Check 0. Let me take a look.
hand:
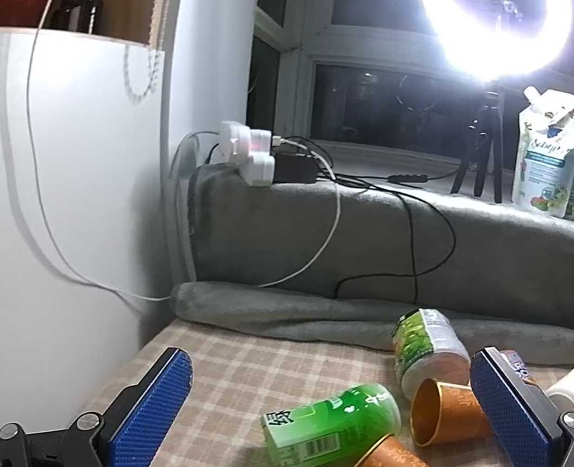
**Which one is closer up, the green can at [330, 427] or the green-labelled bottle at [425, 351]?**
Of the green-labelled bottle at [425, 351] and the green can at [330, 427], the one nearer the lens is the green can.

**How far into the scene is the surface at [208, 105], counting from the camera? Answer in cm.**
The range from the camera to the surface at [208, 105] is 58.1 cm.

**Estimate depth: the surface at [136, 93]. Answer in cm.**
Measured from the camera, the surface at [136, 93] is 40.2 cm away.

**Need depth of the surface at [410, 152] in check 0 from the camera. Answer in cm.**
The range from the camera to the surface at [410, 152] in check 0 is 113.1 cm.

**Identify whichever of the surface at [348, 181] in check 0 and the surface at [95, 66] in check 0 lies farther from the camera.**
Between the surface at [95, 66] in check 0 and the surface at [348, 181] in check 0, the one that lies farther from the camera is the surface at [348, 181] in check 0.

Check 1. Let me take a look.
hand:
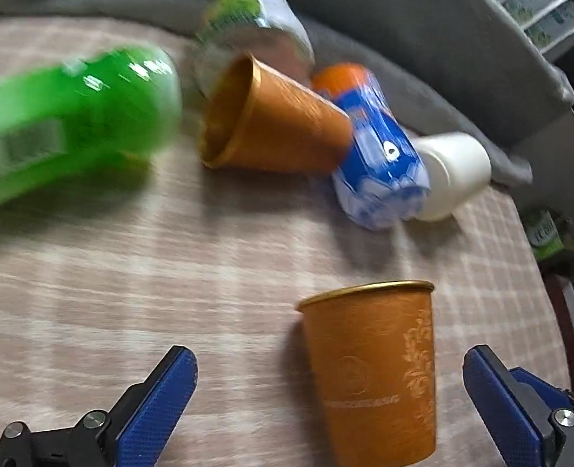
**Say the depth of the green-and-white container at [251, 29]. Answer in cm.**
From the lens, the green-and-white container at [251, 29] is about 18.1 cm away.

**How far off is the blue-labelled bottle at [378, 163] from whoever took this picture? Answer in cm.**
The range from the camera to the blue-labelled bottle at [378, 163] is 20.7 cm.

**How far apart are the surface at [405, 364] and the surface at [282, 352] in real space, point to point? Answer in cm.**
The distance separating the surface at [405, 364] and the surface at [282, 352] is roughly 7.0 cm.

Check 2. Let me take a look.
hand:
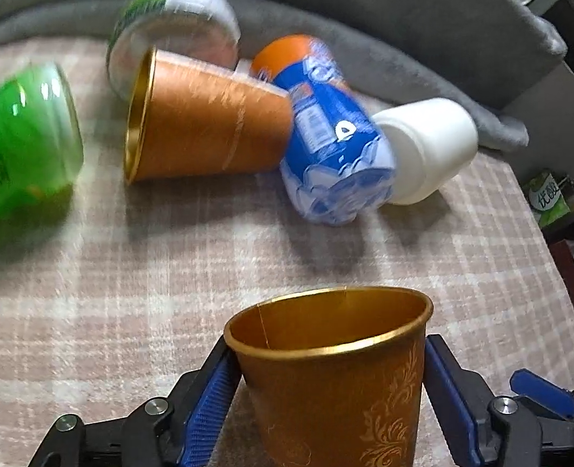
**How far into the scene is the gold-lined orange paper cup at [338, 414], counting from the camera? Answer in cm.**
The z-distance from the camera to the gold-lined orange paper cup at [338, 414] is 8.1 cm.

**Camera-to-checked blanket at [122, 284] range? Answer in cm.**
The camera's distance to the checked blanket at [122, 284] comes out to 15.0 cm.

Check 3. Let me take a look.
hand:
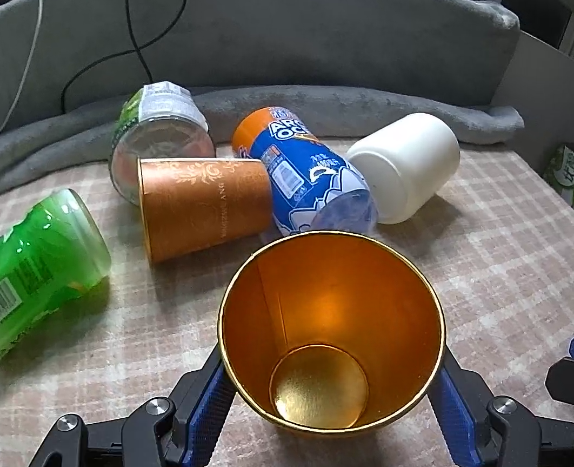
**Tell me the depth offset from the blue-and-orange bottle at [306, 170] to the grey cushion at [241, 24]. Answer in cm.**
Measured from the camera, the grey cushion at [241, 24] sits behind the blue-and-orange bottle at [306, 170] by 9.0 cm.

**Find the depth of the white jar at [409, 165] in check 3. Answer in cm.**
From where the picture was taken, the white jar at [409, 165] in check 3 is about 22.4 cm away.

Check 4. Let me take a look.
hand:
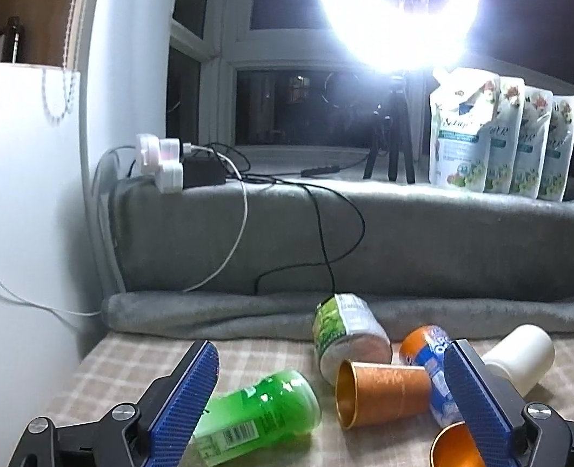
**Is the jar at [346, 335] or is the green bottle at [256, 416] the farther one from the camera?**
Of the pair the jar at [346, 335] and the green bottle at [256, 416], the one farther out is the jar.

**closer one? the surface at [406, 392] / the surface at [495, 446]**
Between the surface at [406, 392] and the surface at [495, 446], the one that comes first in depth is the surface at [495, 446].

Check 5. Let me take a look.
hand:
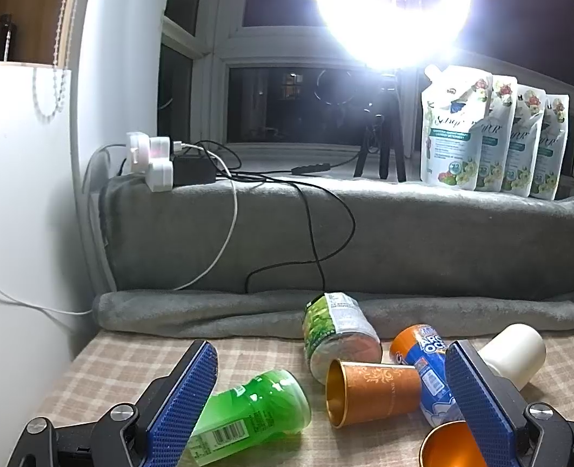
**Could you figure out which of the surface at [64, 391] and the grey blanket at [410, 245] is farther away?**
Of the surface at [64, 391] and the grey blanket at [410, 245], the camera is farther from the grey blanket at [410, 245].

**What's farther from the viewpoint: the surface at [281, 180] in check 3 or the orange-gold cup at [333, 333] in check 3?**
Checking the surface at [281, 180] in check 3 against the orange-gold cup at [333, 333] in check 3, the farther from the camera turns out to be the surface at [281, 180] in check 3.

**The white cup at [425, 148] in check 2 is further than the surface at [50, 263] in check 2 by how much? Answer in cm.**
The white cup at [425, 148] in check 2 sits deeper in the scene than the surface at [50, 263] in check 2, by 6.3 cm.

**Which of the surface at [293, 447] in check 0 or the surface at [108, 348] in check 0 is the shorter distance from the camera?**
Looking at the surface at [293, 447] in check 0 and the surface at [108, 348] in check 0, what sits nearer the lens is the surface at [293, 447] in check 0.

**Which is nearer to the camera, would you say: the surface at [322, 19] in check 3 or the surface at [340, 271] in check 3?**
Between the surface at [322, 19] in check 3 and the surface at [340, 271] in check 3, the lens is nearest to the surface at [340, 271] in check 3.

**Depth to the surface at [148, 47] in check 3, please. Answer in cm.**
The surface at [148, 47] in check 3 has a depth from the camera of 28.4 cm.

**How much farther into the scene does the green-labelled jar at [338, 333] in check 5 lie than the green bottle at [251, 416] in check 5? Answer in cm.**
From the camera, the green-labelled jar at [338, 333] in check 5 is more distant than the green bottle at [251, 416] in check 5 by 7.3 cm.

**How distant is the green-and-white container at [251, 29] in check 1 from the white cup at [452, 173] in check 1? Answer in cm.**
The distance of the white cup at [452, 173] in check 1 from the green-and-white container at [251, 29] in check 1 is about 18.3 cm.

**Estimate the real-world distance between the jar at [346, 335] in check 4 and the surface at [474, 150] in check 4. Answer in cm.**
The real-world distance between the jar at [346, 335] in check 4 and the surface at [474, 150] in check 4 is approximately 40.3 cm.

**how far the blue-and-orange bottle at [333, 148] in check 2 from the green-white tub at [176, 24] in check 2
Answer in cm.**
From the blue-and-orange bottle at [333, 148] in check 2 to the green-white tub at [176, 24] in check 2 it is 11.4 cm.

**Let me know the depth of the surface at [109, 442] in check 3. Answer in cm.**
The camera's distance to the surface at [109, 442] in check 3 comes out to 6.6 cm.

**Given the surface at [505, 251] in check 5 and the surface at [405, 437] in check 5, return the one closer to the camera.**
Of the two, the surface at [505, 251] in check 5 and the surface at [405, 437] in check 5, the one nearest the camera is the surface at [405, 437] in check 5.

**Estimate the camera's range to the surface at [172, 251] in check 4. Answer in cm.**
The surface at [172, 251] in check 4 has a depth from the camera of 48.0 cm.

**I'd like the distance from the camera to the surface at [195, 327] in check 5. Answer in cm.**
The surface at [195, 327] in check 5 is at a depth of 44.2 cm.

